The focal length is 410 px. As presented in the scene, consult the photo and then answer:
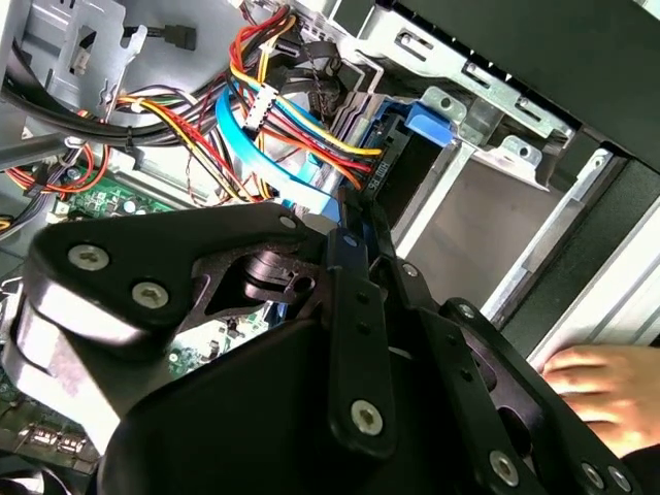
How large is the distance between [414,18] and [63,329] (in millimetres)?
123

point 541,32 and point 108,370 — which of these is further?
point 541,32

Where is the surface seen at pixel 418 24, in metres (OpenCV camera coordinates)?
(0.028, -0.068, 0.125)

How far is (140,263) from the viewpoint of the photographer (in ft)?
0.243

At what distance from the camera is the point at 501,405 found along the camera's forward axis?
104 mm

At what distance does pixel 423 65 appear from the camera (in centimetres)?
12.9

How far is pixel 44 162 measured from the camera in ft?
0.810

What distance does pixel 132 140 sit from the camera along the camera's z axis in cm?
23.8

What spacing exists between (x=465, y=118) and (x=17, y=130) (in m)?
0.225

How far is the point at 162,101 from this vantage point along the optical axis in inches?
10.42

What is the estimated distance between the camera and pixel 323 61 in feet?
0.763

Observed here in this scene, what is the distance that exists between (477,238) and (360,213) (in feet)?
0.355

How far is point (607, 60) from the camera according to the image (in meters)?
0.128

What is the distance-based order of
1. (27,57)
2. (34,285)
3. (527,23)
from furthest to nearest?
(27,57) → (527,23) → (34,285)

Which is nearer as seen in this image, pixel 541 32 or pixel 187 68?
pixel 541 32

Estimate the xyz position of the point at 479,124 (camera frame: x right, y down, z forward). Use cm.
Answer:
(5.6, -4.5, 15.2)

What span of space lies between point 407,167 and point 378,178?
0.041 ft

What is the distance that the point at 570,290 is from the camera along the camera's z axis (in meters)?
0.156

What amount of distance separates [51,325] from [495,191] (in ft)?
0.720

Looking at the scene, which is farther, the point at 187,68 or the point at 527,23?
the point at 187,68

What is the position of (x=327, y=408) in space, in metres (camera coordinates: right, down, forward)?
(0.000, 0.026, 0.064)

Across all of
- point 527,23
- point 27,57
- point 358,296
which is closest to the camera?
point 358,296

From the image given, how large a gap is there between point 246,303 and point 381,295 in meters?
0.035
